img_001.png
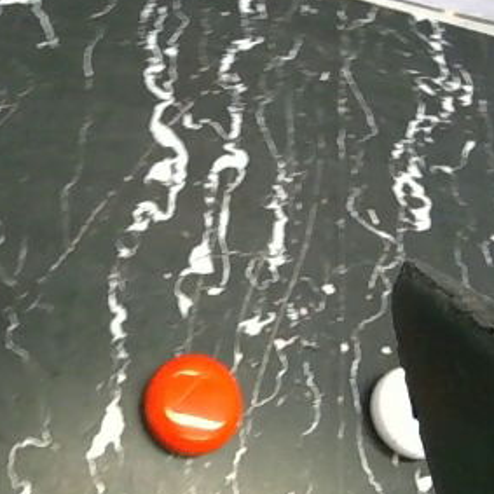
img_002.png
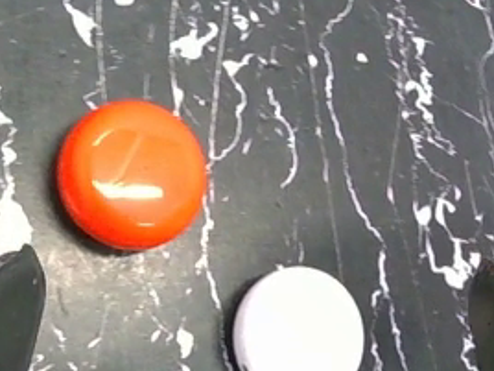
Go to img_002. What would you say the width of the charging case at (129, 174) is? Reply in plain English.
About 4.9 centimeters across.
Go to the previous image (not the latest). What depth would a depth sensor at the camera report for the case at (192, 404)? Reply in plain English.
It's about 34.0 centimeters away.
